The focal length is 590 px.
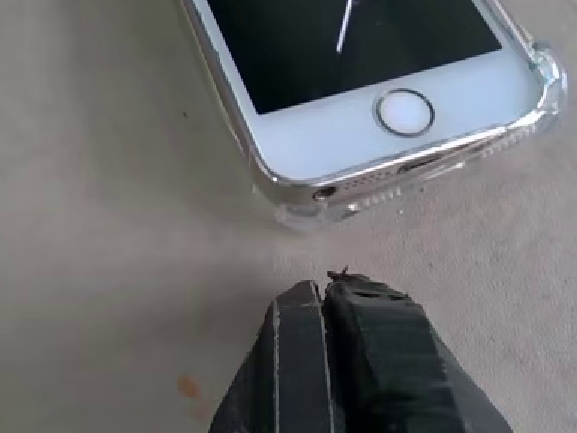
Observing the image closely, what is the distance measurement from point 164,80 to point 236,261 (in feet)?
0.140

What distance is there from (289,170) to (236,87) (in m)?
0.020

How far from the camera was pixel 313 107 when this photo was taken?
0.361ft

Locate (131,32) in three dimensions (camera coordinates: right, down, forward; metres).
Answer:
(-0.034, -0.040, 0.129)

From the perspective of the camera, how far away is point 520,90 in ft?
0.375

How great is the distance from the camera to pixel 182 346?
10.1 cm

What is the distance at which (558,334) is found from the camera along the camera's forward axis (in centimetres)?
11.0

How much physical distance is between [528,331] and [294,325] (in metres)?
0.056

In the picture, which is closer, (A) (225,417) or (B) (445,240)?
(A) (225,417)

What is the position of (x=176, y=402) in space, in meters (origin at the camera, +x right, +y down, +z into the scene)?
(-0.019, 0.031, 0.096)

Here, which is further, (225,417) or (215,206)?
(215,206)

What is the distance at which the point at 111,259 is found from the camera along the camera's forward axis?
106 millimetres

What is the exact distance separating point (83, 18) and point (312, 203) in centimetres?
6.8

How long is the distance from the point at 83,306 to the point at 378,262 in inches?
2.16

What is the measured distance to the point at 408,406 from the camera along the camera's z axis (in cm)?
6.1

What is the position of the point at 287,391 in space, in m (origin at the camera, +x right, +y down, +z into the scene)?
(0.000, 0.019, 0.064)

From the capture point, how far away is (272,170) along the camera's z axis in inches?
4.08

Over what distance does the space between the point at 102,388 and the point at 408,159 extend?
0.217 feet

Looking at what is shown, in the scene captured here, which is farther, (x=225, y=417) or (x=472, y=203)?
(x=472, y=203)

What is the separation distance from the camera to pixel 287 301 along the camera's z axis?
0.082 m

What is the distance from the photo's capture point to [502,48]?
119 mm
